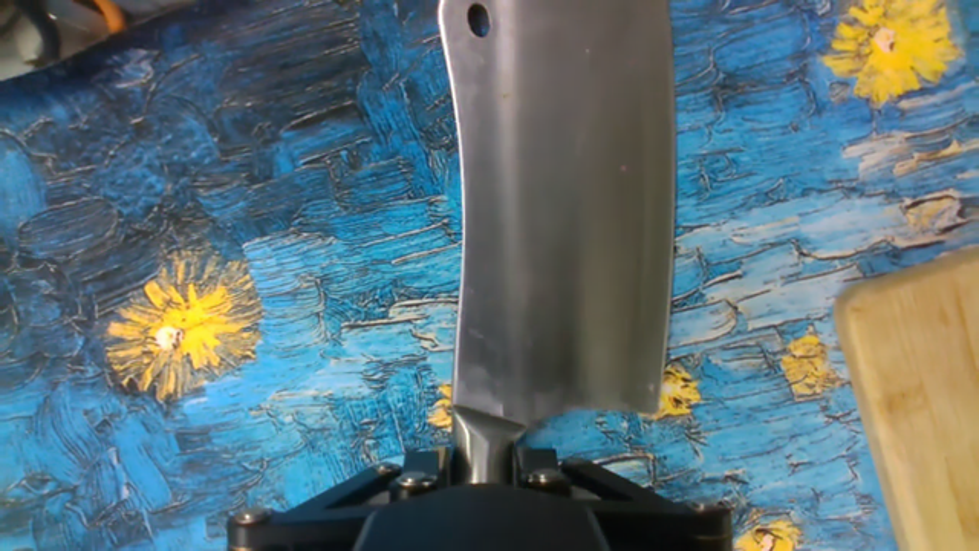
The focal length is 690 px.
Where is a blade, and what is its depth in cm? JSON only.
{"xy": [562, 75], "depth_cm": 22.2}
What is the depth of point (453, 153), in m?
0.265
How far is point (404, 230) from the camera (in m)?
0.267
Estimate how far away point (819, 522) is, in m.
0.269
